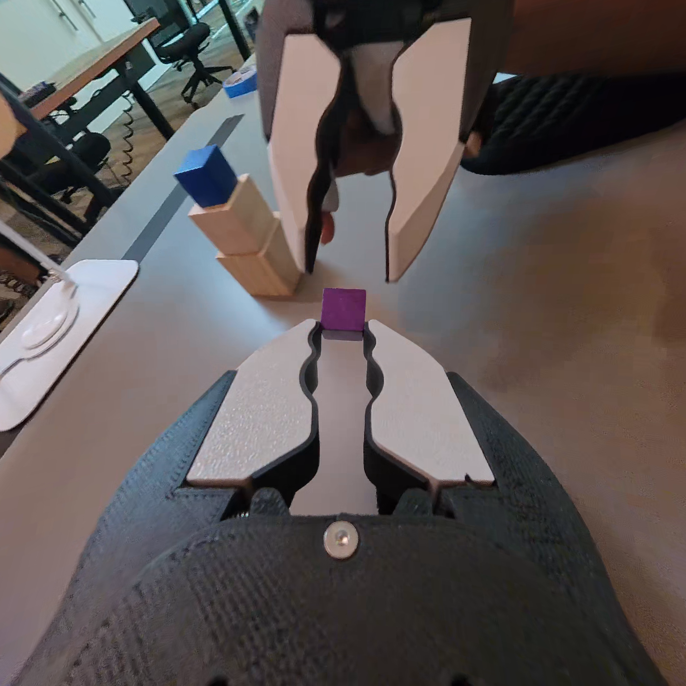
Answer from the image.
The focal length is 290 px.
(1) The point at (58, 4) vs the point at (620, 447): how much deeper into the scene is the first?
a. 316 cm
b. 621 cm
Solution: a. 316 cm
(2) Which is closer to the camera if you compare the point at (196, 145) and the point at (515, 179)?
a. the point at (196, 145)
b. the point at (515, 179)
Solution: b. the point at (515, 179)
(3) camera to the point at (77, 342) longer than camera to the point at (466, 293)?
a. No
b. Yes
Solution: b. Yes
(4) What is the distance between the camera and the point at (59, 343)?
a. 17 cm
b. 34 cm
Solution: b. 34 cm
